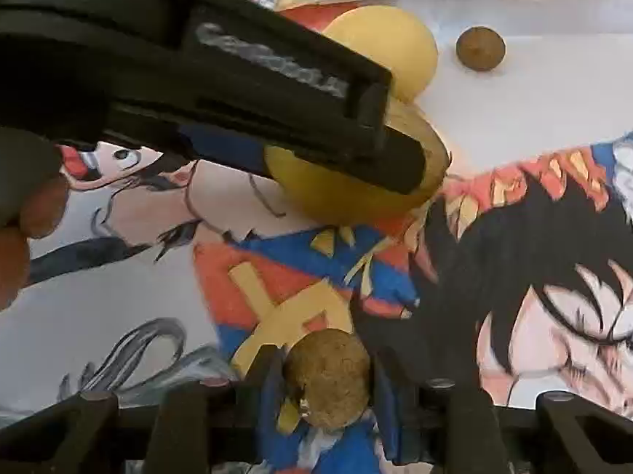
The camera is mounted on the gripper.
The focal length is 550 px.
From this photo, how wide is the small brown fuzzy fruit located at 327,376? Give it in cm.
2.0 cm
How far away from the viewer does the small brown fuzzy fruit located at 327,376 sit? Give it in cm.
12.6 cm
